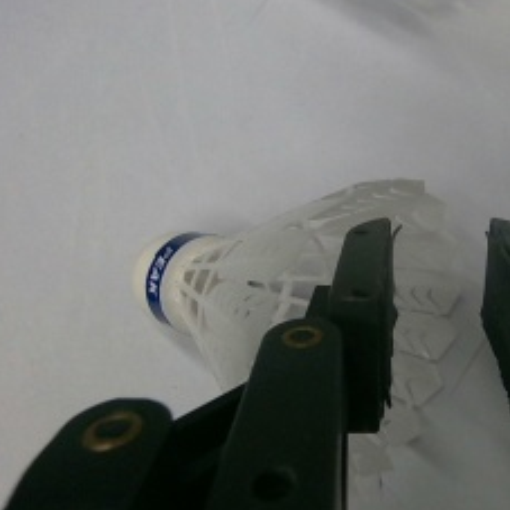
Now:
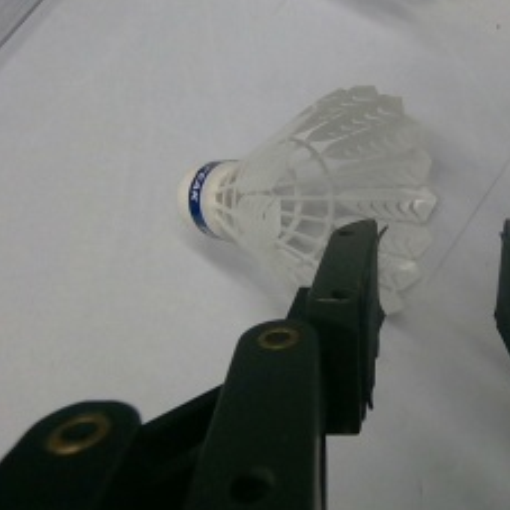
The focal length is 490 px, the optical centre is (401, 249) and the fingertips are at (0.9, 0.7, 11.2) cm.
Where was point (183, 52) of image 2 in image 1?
[141, 67]
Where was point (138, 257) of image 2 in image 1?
[92, 334]
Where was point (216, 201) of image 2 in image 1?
[184, 279]
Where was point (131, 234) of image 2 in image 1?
[84, 304]
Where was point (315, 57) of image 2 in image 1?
[305, 80]
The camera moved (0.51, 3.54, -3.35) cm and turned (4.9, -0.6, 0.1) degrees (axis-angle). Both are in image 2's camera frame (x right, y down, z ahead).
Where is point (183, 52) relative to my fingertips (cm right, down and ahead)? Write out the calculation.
Same point in image 1: (141, 67)
Lens distortion: small
Without the rotation = (141, 67) rotated by (-4.9, 0.6, -0.1) degrees = (154, 115)
Disparity in y = 115 - 52 = 63 px
Pixels from centre = 115 - 249 = -134 px
Depth = (focal length * move down - pixels from centre * move ahead) / disparity = (490 * 3.54 - (-134) * (-3.35)) / 63 = (1734.6 - 448.9) / 63 = 1285.7 / 63 = 20.4 cm
Right of the camera = (x - centre x) * depth / focal length = (183 - 401) * 20.4 / 490 = -9.1 cm
Down from the camera = (y - centre y) * depth / focal length = (52 - 249) * 20.4 / 490 = -8.2 cm
Offset = (right, down, depth) - fingertips = (-9.1, -8.2, 20.4) - (0.9, 0.7, 11.2) = (-10.0, -8.9, 9.2) cm
Would closing now pinch that exact spot? no
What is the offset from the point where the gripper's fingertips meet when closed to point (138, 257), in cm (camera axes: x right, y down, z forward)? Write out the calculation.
Same point in image 1: (92, 334)
Lens distortion: small
Without the rotation = (92, 334) rotated by (-4.9, 0.6, -0.1) degrees = (94, 378)
Disparity in y = 378 - 257 = 121 px
Pixels from centre = 378 - 249 = 129 px
Depth = (focal length * move down - pixels from centre * move ahead) / disparity = (490 * 3.54 - 129 * (-3.35)) / 121 = (1734.6 - (-432.15)) / 121 = 2166.75 / 121 = 17.9 cm
Right of the camera = (x - centre x) * depth / focal length = (138 - 401) * 17.9 / 490 = -9.6 cm
Down from the camera = (y - centre y) * depth / focal length = (257 - 249) * 17.9 / 490 = 0.3 cm
Offset = (right, down, depth) - fingertips = (-9.6, 0.3, 17.9) - (0.9, 0.7, 11.2) = (-10.5, -0.4, 6.7) cm
Would closing now pinch that exact spot? no
